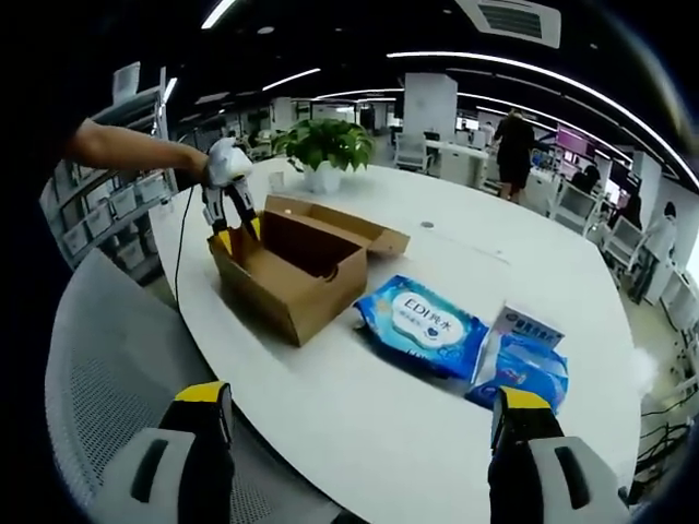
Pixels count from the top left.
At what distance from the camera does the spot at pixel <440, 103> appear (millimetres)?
4177 millimetres
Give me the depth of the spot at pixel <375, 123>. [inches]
198.9 inches
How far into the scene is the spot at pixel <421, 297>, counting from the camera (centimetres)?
33.8 centimetres
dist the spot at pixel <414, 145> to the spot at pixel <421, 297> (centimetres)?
336.3 centimetres
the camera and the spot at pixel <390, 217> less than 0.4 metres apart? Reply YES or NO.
NO
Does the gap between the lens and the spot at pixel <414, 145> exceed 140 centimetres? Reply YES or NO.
YES
